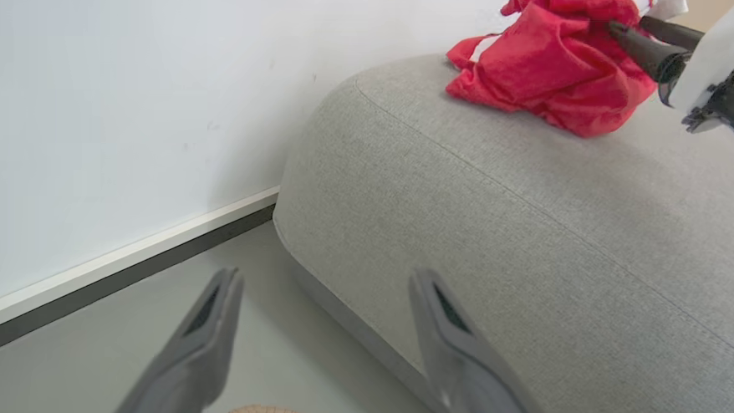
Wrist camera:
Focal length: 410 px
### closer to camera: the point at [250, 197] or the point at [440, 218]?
the point at [440, 218]

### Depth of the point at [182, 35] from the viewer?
15.8 in

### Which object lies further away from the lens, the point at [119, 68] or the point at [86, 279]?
the point at [86, 279]

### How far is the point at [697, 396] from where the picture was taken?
12.6 in

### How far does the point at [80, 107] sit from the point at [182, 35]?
4.8 in

